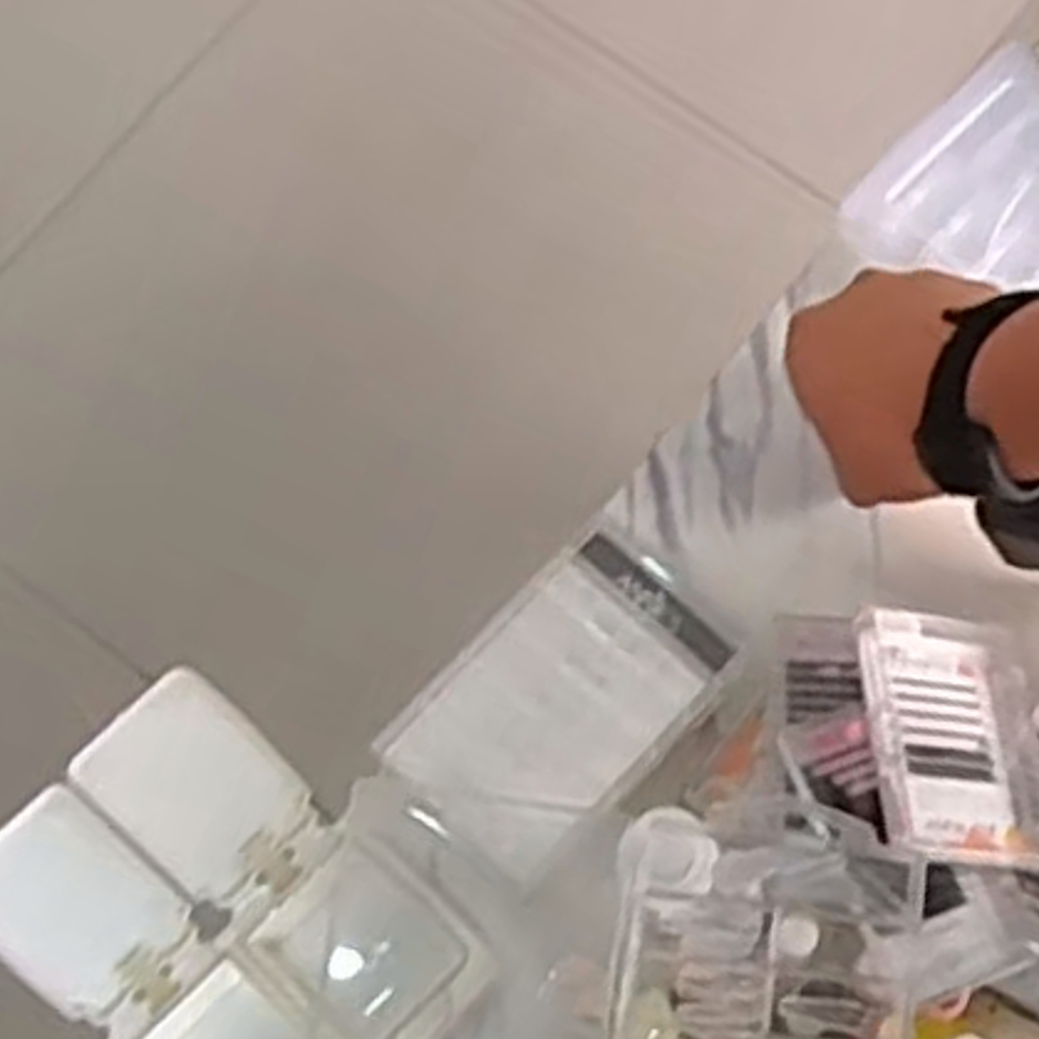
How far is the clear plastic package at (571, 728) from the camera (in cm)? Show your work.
Edges: (435, 819), (667, 589)
Actual size: about 13.2 cm
Size in the image = sqrt((667 - 435)^2 + (819 - 589)^2) = 327 px
Focal length: about 1510 px
Depth = focal length * actual size / size in the image = 1510 * 13.2 / 327 = 61.0 cm
